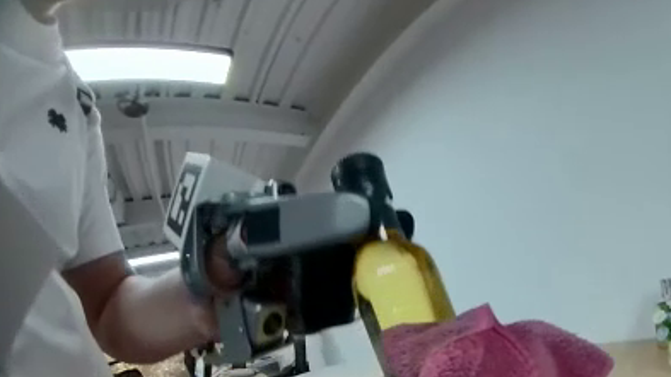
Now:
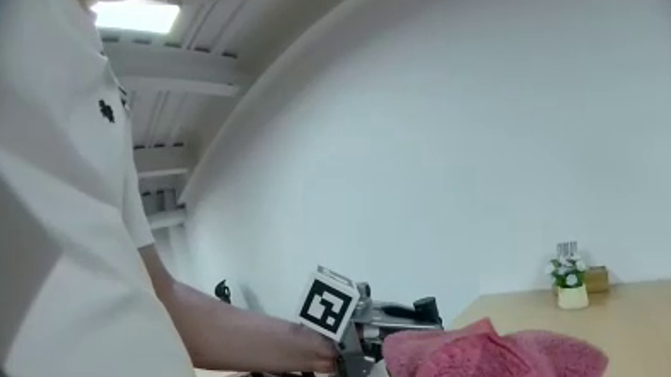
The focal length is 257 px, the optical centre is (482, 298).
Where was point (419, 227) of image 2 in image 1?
[487, 267]
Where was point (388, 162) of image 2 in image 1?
[452, 197]
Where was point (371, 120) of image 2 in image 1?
[432, 154]
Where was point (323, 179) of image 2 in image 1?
hidden
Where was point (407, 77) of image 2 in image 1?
[465, 105]
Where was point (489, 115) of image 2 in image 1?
[559, 130]
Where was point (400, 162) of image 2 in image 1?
[464, 196]
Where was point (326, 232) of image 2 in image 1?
hidden
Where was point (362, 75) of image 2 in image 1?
[421, 111]
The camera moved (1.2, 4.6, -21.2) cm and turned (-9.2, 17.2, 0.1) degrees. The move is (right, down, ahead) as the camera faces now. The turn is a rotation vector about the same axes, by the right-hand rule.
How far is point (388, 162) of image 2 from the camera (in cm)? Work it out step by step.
In image 1: (452, 197)
Lens distortion: too large to triangulate
Estimated depth: about 121.7 cm
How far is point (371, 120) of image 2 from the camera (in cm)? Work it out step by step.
In image 1: (432, 154)
Lens distortion: too large to triangulate
Estimated depth: about 116.4 cm
